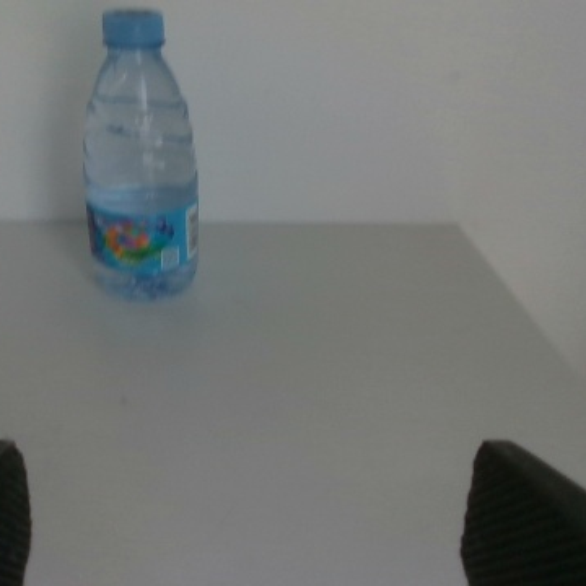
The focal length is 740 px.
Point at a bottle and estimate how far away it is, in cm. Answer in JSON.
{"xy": [139, 155], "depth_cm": 39.9}
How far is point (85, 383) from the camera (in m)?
0.371
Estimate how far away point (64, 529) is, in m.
0.289
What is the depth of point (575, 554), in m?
0.087
